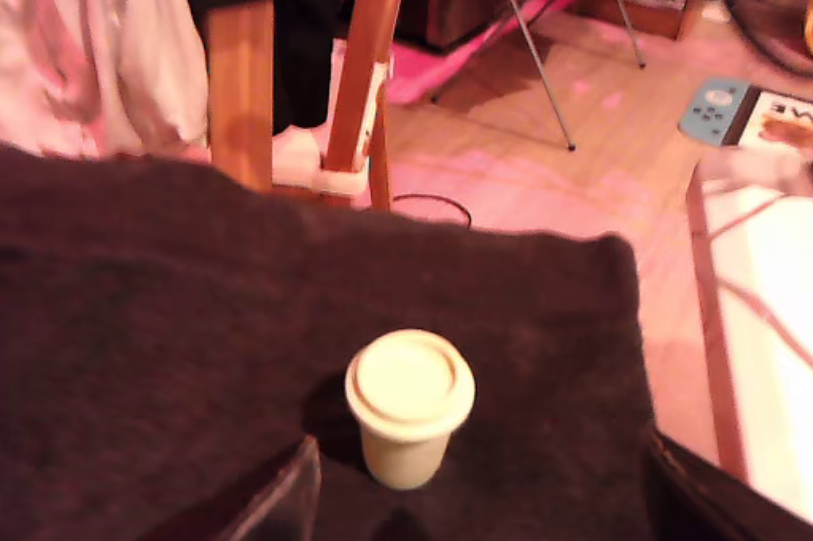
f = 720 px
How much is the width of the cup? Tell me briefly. About 3.3 cm, judging by the image.
